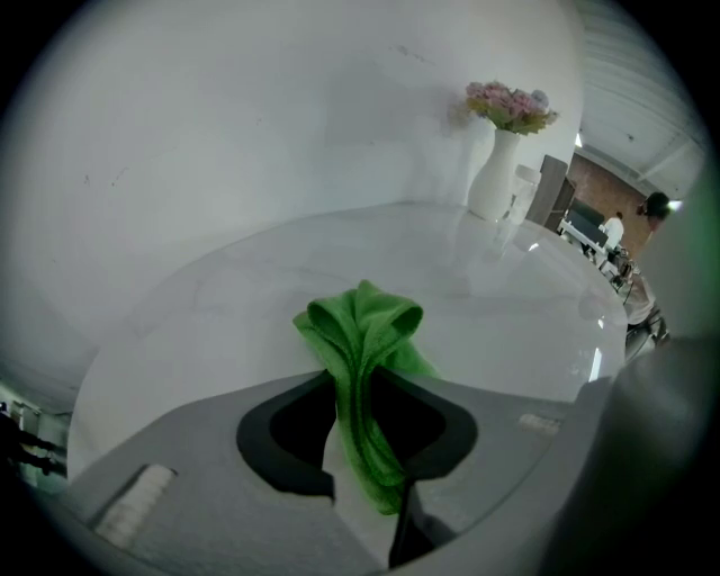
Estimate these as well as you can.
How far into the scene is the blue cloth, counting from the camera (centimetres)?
I can't see the blue cloth here.
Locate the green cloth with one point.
column 366, row 349
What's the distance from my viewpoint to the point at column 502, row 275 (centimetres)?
About 19.8 centimetres.
